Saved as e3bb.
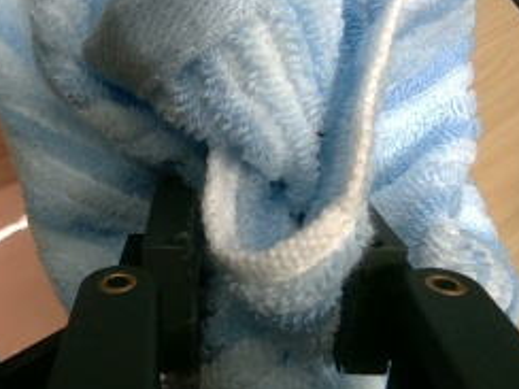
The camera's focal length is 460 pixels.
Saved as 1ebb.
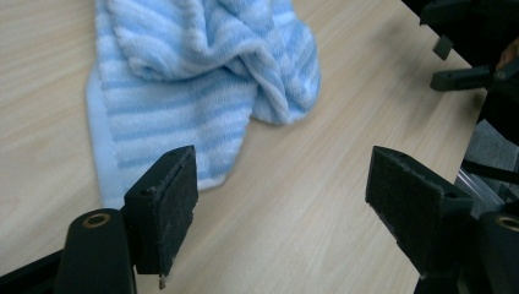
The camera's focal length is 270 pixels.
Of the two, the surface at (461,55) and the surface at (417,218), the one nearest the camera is the surface at (417,218).
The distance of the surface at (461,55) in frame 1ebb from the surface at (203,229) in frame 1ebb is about 44 cm.
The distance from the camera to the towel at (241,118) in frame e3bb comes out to 8 cm.
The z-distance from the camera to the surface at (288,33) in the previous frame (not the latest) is 8 cm.
